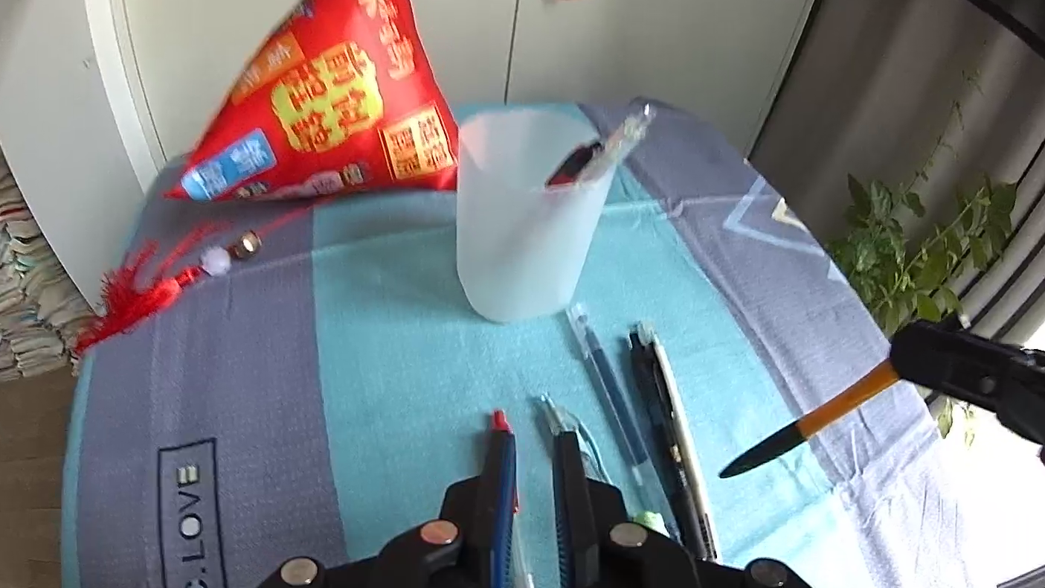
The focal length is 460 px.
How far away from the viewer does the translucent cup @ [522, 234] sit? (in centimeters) 20cm
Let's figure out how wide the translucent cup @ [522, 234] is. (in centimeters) 7cm
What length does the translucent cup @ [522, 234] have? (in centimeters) 11cm
